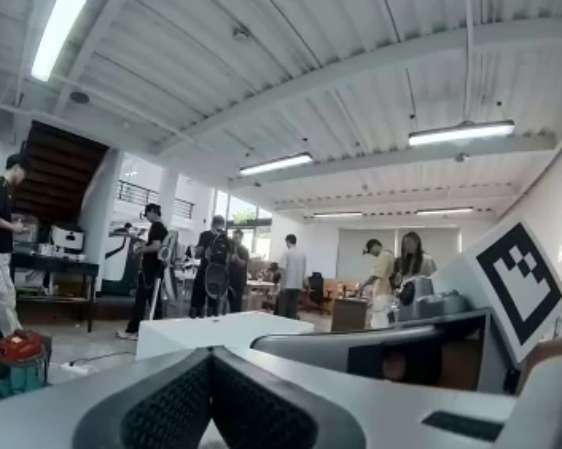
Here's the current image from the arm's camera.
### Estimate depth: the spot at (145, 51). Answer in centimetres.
172.1 centimetres

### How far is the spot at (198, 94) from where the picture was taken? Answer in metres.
2.442 metres

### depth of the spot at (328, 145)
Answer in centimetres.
359.9 centimetres

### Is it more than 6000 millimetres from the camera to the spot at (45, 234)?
no

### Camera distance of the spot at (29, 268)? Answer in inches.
62.1 inches

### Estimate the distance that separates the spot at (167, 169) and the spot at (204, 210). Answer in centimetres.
128.5 centimetres

